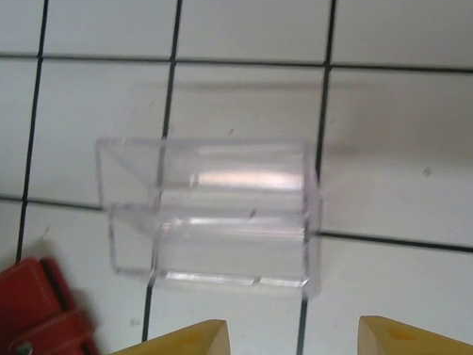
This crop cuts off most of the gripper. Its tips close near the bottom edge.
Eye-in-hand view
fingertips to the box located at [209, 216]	0.148 metres
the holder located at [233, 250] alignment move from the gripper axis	Left: 0.034 metres, then down: 0.057 metres
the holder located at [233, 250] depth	0.228 metres
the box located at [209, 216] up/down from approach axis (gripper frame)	Down: 0.039 metres
